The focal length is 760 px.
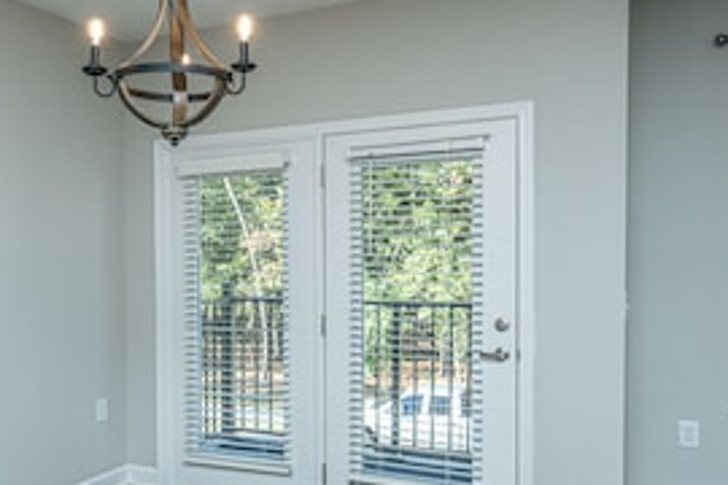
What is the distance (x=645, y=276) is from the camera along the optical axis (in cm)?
427

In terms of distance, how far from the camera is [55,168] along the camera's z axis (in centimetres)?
392

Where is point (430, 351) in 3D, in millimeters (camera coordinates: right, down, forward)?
(297, 556, 3891)

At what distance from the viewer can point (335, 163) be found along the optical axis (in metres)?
4.05

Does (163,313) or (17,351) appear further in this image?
(163,313)

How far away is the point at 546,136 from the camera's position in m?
3.75

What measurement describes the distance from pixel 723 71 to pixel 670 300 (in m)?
1.16

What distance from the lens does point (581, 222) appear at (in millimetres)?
3689

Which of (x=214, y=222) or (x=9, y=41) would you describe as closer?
(x=9, y=41)

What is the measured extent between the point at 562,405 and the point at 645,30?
201 cm

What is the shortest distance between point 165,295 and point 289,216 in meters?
0.92

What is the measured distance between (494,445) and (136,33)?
3.02 metres

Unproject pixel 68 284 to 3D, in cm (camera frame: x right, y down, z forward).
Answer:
(-165, 23, 397)

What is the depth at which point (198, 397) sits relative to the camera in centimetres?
432

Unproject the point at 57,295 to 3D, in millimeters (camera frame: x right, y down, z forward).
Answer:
(-1679, 287, 3887)

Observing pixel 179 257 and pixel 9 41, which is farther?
pixel 179 257

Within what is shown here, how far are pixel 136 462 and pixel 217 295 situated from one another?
118cm

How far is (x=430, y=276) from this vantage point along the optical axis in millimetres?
3896

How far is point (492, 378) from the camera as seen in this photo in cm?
378

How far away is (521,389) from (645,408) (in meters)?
0.91

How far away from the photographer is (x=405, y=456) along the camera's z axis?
3918 mm
